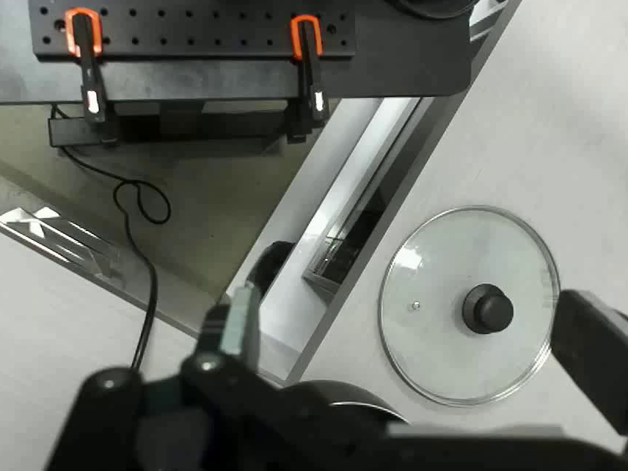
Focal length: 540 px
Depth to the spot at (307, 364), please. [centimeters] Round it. 63 cm
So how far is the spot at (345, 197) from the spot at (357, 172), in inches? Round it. 2 in
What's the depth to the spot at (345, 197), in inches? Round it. 42 in
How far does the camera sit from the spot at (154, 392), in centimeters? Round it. 11 cm
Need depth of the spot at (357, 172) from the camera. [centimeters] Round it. 105 cm
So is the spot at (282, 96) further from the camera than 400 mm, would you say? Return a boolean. true
